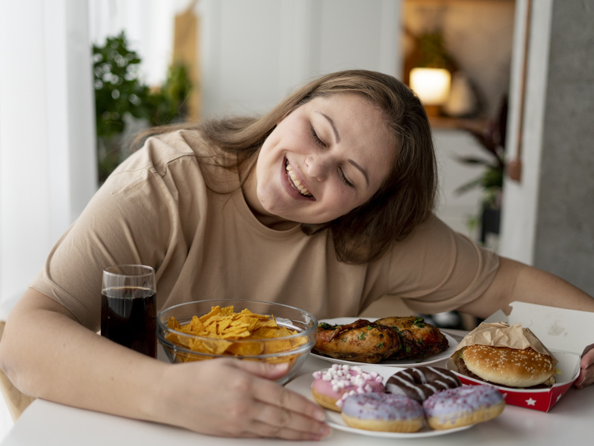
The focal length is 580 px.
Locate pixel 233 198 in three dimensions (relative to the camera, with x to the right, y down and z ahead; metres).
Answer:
(-0.15, -0.06, 1.41)

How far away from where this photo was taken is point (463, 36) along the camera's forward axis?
6652 mm

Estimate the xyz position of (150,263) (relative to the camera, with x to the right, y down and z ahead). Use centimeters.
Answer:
(-31, 9, 125)

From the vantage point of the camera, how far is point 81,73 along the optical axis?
6.67ft

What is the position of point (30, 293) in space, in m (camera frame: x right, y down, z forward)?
(-0.46, 0.12, 1.01)

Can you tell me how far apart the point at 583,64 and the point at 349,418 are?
219 cm

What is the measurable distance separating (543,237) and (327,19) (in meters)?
3.25

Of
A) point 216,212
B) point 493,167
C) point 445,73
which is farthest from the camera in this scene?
point 445,73

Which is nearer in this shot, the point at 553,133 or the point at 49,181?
the point at 49,181

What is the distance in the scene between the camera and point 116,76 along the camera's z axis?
2.54m

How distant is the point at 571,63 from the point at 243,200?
1788 mm

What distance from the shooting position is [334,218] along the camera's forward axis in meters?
1.35

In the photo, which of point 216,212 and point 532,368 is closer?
point 532,368

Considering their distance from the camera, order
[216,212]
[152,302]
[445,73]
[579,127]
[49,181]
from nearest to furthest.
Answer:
1. [152,302]
2. [216,212]
3. [49,181]
4. [579,127]
5. [445,73]

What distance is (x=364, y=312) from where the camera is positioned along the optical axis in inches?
73.5

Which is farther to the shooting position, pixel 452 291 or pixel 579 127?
pixel 579 127

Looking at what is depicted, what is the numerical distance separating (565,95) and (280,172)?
176 cm

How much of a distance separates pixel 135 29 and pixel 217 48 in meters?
1.18

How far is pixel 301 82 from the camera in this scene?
1556 mm

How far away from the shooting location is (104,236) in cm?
110

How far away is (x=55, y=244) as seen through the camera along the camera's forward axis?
3.66ft

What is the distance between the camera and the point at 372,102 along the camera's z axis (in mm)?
1284

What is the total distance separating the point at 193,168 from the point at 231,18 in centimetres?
435
